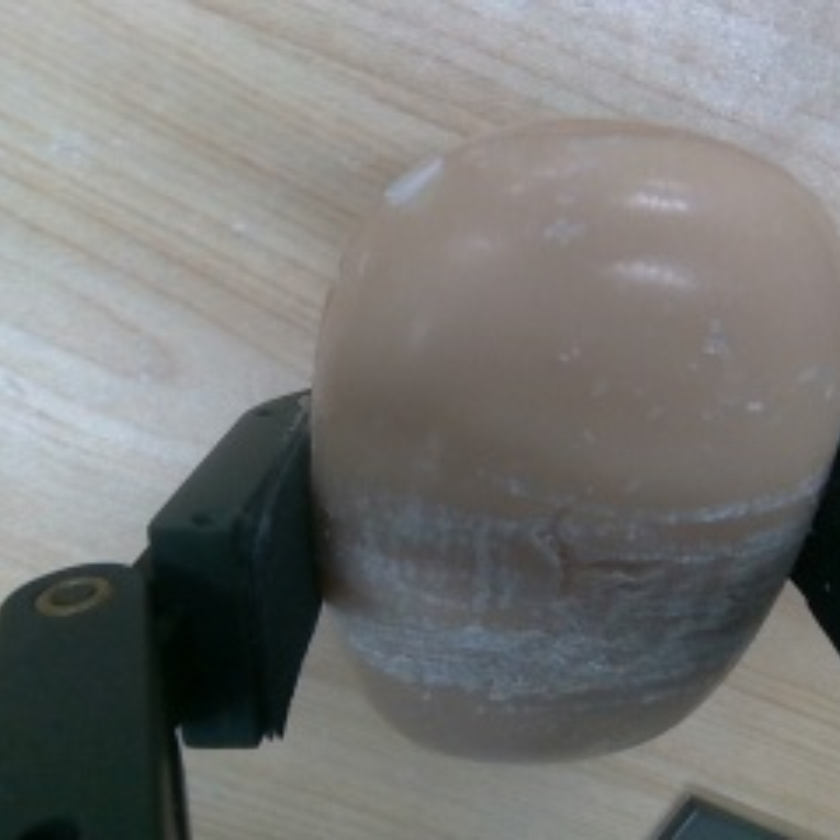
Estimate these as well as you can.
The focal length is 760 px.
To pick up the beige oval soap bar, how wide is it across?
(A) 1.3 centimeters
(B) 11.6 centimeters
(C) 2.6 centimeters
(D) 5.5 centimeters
D
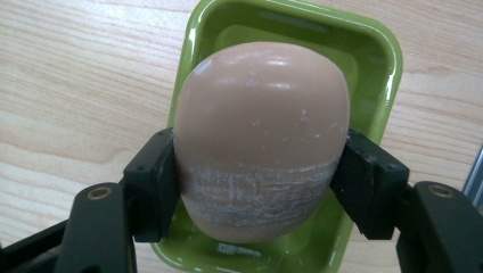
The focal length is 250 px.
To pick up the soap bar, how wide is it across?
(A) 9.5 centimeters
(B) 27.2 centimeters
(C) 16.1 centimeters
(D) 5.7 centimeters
D
